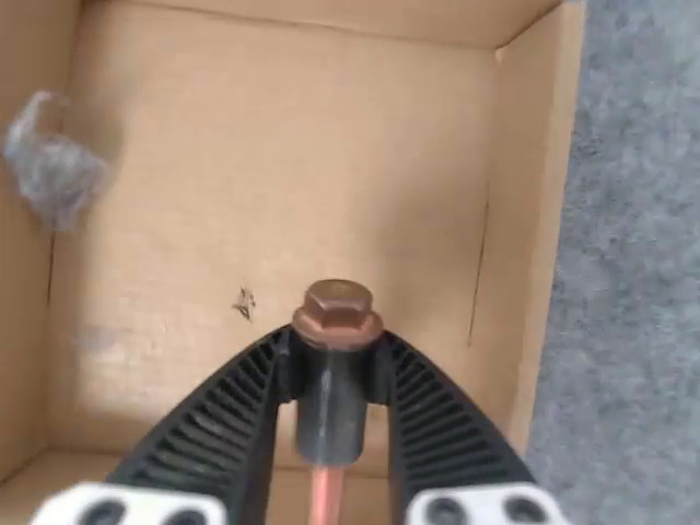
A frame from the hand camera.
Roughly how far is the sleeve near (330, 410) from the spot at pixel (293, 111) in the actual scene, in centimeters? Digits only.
11.3

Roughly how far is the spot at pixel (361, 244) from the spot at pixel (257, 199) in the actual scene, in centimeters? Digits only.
4.3

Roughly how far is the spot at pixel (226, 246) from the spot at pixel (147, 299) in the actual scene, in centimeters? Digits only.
3.7

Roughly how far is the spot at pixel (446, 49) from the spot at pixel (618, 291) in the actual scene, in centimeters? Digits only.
10.9

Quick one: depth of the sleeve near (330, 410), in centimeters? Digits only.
11.7

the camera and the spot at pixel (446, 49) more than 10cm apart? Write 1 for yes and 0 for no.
1

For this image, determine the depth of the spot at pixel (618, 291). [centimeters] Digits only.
18.4

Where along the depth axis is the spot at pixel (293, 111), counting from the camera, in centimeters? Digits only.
18.3

